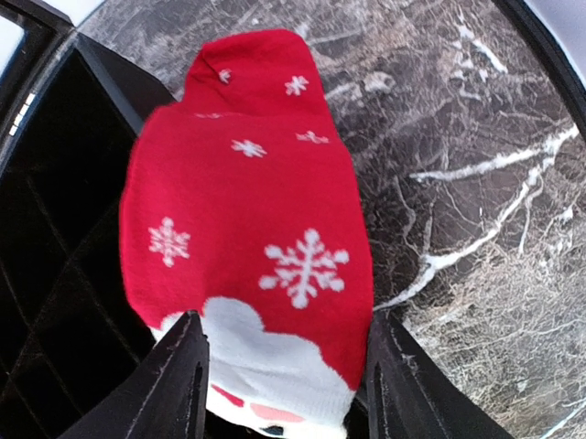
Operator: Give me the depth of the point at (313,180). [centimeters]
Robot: about 9.4 centimeters
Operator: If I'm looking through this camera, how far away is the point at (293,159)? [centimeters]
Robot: about 9.8 centimeters
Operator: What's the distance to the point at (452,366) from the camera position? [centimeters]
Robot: about 14.8 centimeters
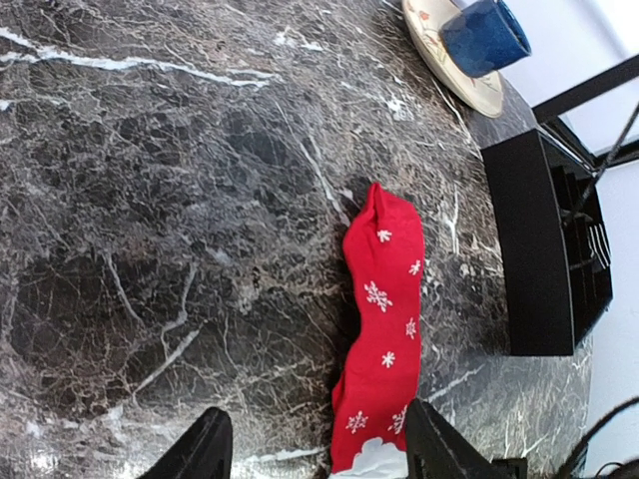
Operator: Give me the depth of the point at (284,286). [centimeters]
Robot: about 19.3 centimeters
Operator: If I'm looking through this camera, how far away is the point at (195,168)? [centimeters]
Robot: about 17.6 centimeters
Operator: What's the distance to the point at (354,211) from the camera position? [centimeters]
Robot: about 23.2 centimeters
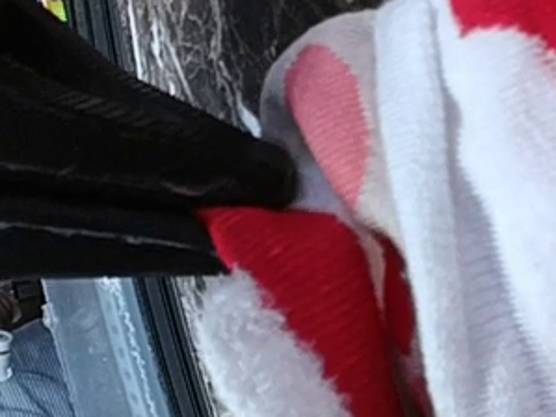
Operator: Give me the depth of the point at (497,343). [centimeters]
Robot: about 6.1 centimeters
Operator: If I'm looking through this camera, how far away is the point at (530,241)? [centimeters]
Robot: about 5.7 centimeters
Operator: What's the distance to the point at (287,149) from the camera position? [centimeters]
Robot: about 8.3 centimeters
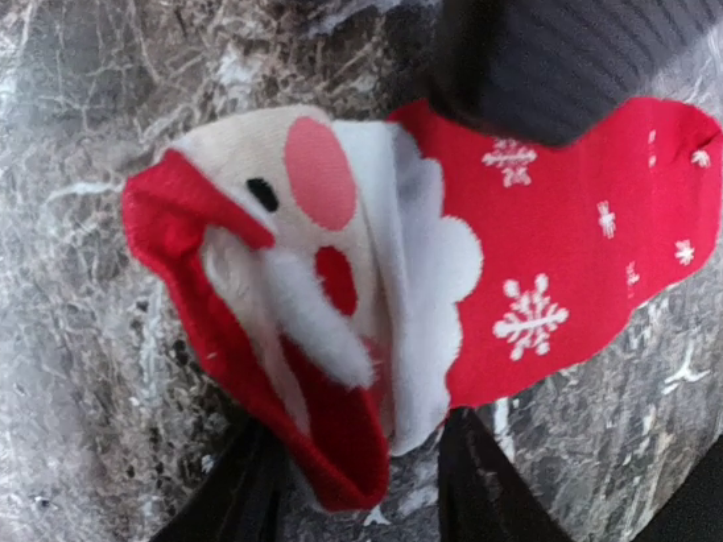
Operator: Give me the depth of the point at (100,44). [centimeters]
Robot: about 7.1 centimeters
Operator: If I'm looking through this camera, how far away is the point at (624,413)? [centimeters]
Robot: about 16.6 centimeters
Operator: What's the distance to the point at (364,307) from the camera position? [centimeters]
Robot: about 9.2 centimeters
